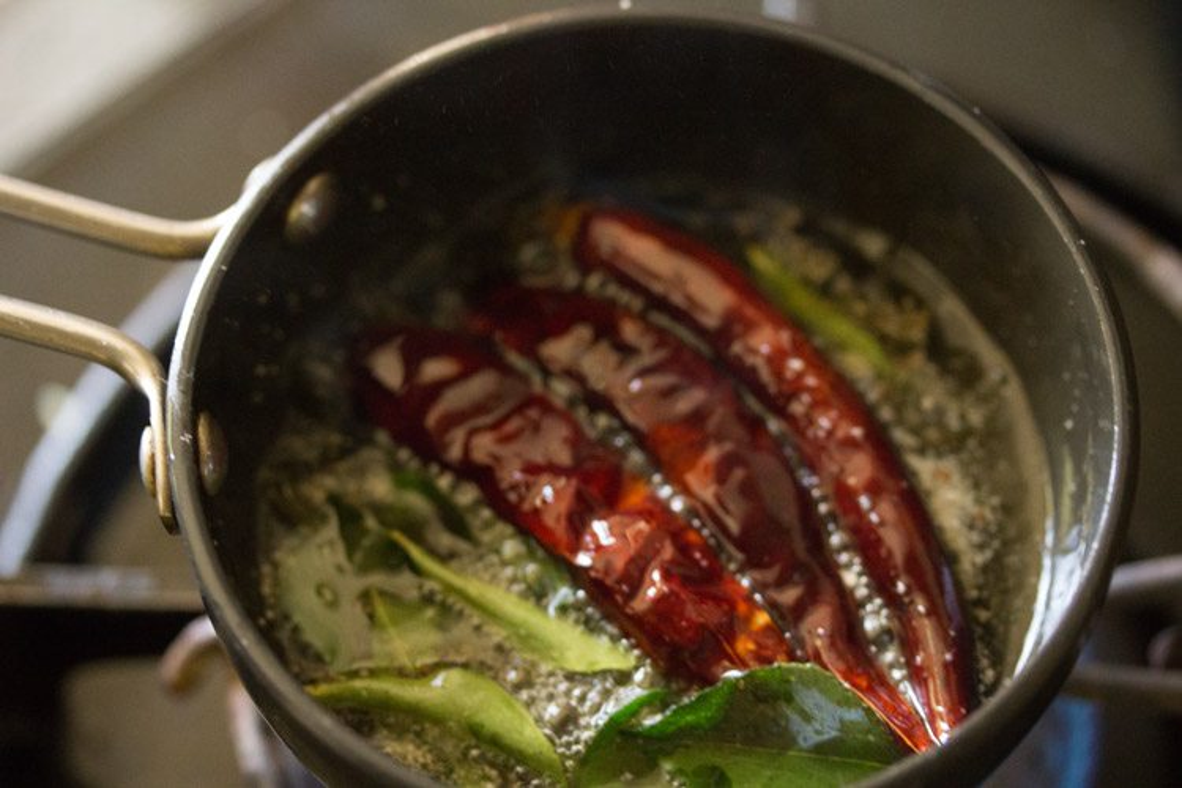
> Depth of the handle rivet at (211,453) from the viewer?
8.2 inches
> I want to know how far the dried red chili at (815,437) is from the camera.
9.2 inches
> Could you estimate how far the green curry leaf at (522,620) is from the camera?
8.7 inches
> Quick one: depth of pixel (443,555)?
9.1 inches
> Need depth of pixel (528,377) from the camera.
9.6 inches
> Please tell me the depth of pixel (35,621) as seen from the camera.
9.6 inches
